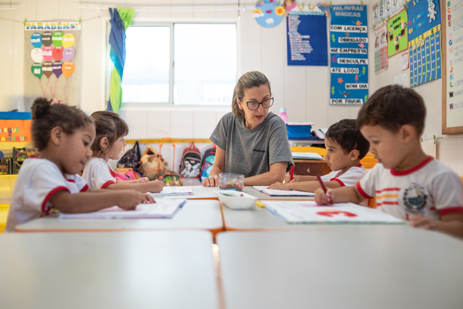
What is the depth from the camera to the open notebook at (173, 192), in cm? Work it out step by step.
Edge pixels: (147, 192), (192, 190)
Actual span across the view ~ 18.6 cm
Span in the image = sqrt((192 - 147)**2 + (192 - 190)**2) = 45 px
Focal length ~ 320 px
Depth = focal length * actual span / span in the image = 320 * 18.6 / 45 = 132.3 cm
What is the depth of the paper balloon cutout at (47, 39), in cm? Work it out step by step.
Edge pixels: (46, 31), (46, 46)
Actual span across the view ~ 16.8 cm
Span in the image = 46 - 31 = 15 px
Depth = focal length * actual span / span in the image = 320 * 16.8 / 15 = 358.4 cm
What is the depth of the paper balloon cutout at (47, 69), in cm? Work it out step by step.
Edge pixels: (46, 61), (47, 78)
Actual span across the view ~ 19.1 cm
Span in the image = sqrt((47 - 46)**2 + (78 - 61)**2) = 17 px
Depth = focal length * actual span / span in the image = 320 * 19.1 / 17 = 359.5 cm
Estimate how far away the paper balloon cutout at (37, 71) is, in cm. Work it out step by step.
Edge pixels: (38, 62), (38, 78)
Actual span across the view ~ 18.6 cm
Span in the image = 78 - 62 = 16 px
Depth = focal length * actual span / span in the image = 320 * 18.6 / 16 = 372.0 cm
